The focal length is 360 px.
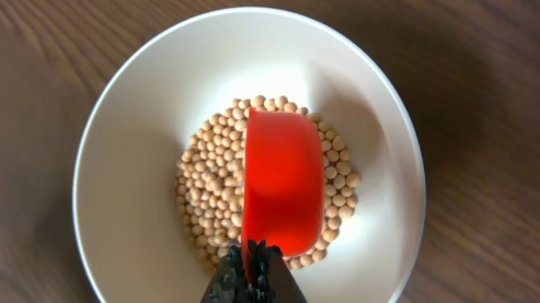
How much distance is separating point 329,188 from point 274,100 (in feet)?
0.205

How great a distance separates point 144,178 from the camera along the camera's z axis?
0.214 meters

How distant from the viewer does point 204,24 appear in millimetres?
172

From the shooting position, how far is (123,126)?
0.195m

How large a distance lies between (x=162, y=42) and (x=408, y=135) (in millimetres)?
123

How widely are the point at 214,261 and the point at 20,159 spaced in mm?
249

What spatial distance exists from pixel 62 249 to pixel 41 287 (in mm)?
43

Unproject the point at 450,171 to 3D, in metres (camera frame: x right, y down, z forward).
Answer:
(0.111, 0.012, 0.228)

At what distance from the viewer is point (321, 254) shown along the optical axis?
20.2 cm

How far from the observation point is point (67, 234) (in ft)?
1.000

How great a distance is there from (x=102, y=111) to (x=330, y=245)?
0.145 metres

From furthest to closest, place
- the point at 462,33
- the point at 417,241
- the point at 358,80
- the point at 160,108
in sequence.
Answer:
the point at 462,33, the point at 160,108, the point at 358,80, the point at 417,241

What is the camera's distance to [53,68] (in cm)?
33.2

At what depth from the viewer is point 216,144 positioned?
8.91 inches

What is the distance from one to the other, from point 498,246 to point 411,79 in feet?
0.371

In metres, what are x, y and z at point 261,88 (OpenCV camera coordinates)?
(-0.006, -0.038, 0.215)

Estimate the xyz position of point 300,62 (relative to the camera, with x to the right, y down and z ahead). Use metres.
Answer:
(0.015, -0.045, 0.184)

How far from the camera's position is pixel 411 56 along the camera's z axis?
0.242 metres

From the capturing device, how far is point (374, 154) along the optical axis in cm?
18.4

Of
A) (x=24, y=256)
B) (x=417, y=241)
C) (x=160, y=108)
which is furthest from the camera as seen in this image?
(x=24, y=256)

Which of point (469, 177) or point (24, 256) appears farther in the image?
point (24, 256)

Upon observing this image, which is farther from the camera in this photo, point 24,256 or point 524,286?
point 24,256

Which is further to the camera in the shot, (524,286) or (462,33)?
(462,33)
